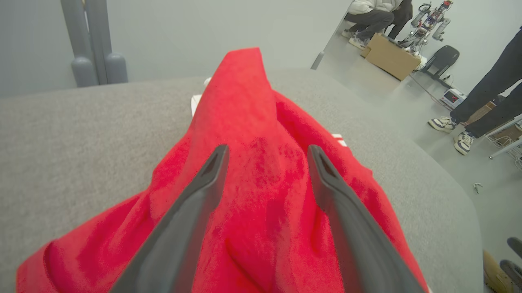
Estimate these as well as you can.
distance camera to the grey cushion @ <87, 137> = 16.8 cm
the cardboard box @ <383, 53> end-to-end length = 59.3 cm
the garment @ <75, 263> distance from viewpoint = 10.1 cm
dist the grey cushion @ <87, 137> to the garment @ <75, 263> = 10.8 cm
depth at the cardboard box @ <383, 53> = 229.3 cm
